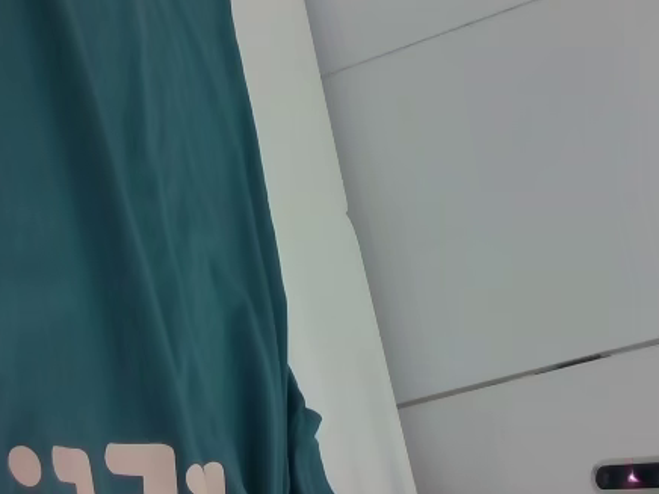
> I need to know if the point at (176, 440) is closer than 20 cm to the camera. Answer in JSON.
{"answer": false}
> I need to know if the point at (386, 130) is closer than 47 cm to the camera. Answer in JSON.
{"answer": false}
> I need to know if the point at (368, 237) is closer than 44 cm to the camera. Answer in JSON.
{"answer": false}
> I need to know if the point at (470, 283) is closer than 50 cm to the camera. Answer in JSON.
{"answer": false}
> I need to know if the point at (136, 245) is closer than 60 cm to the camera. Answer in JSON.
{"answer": true}
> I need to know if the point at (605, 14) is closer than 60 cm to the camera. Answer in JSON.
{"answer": false}
